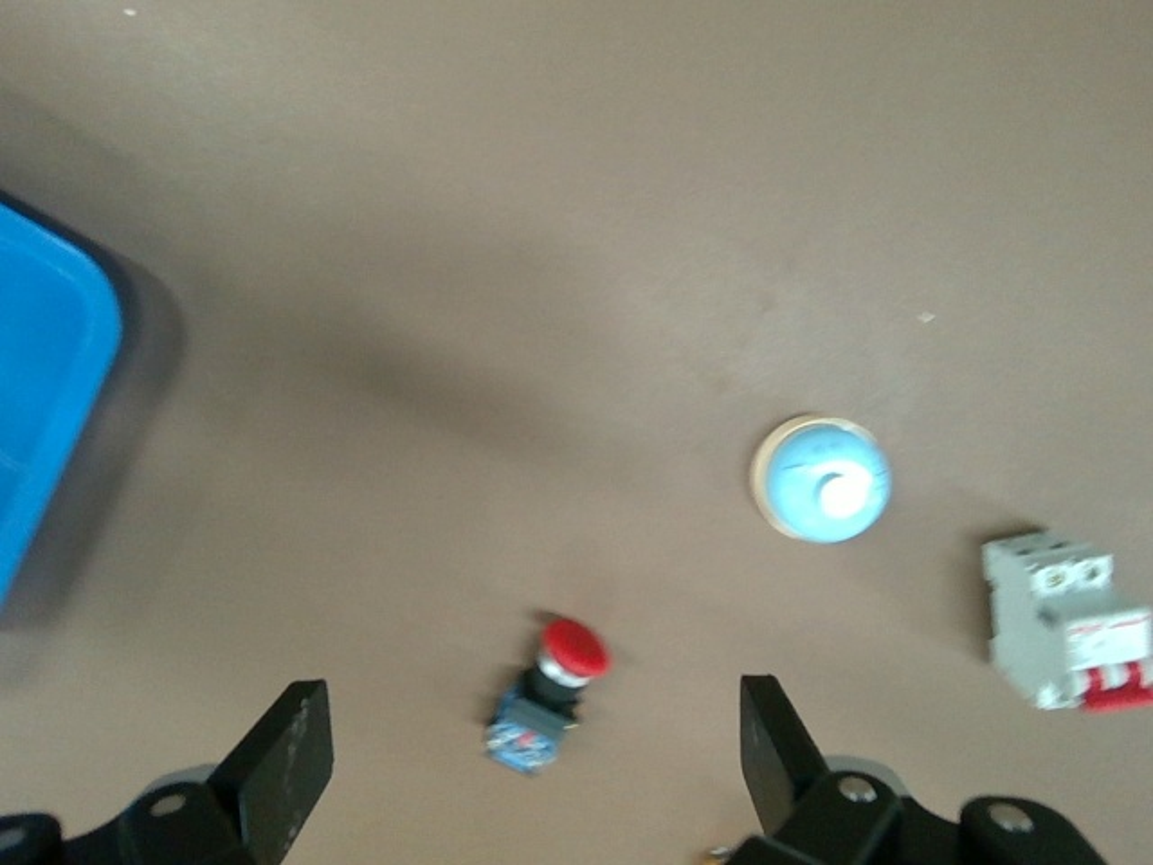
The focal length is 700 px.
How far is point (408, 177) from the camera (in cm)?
33.3
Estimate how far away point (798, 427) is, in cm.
34.7
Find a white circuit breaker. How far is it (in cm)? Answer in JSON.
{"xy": [1071, 640], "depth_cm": 31.5}
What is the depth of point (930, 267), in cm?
34.3
